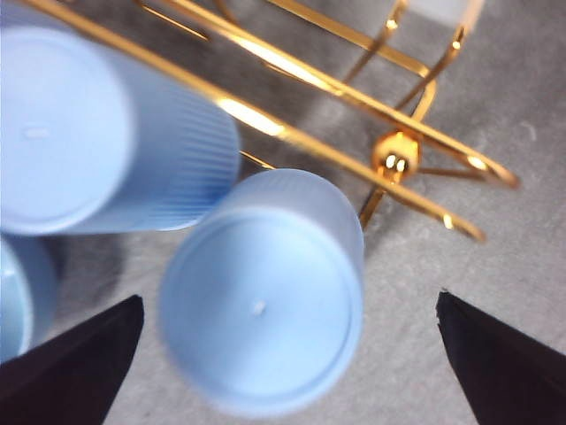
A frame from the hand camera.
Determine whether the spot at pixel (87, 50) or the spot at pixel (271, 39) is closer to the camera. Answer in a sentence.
The spot at pixel (87, 50) is nearer the lens.
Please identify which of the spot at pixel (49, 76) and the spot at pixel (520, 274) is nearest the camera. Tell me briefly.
The spot at pixel (49, 76), it seems.
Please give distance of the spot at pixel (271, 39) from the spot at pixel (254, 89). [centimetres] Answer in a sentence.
The distance is about 3.1 cm.
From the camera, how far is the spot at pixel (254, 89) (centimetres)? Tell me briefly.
24.0 cm from the camera.
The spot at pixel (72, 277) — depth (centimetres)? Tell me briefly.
Roughly 27.2 cm from the viewpoint.
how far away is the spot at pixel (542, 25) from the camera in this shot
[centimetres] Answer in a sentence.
Its depth is about 21.8 cm.
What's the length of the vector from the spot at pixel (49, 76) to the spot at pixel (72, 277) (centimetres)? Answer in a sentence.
The distance is about 20.2 cm.
